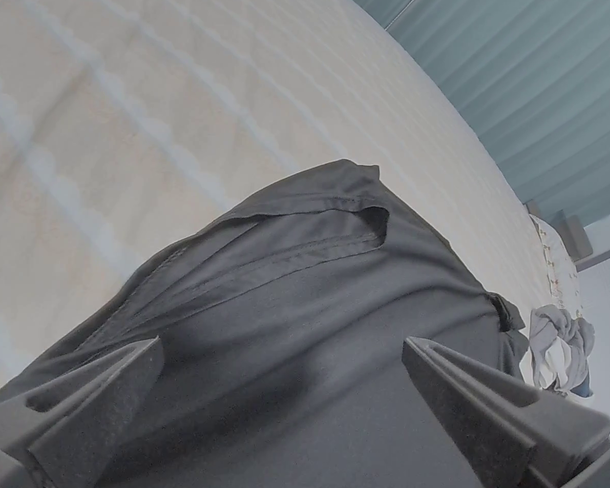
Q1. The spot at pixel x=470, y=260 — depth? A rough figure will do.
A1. The photo places the spot at pixel x=470, y=260 at a depth of 39 centimetres.

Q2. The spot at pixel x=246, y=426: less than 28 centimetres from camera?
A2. yes

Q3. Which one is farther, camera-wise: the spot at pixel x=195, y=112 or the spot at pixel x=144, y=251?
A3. Ranking the spot at pixel x=195, y=112 and the spot at pixel x=144, y=251 by depth, the farther comes out as the spot at pixel x=195, y=112.

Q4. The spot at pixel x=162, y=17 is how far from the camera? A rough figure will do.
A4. Seen from the camera, the spot at pixel x=162, y=17 lies at a depth of 20 centimetres.

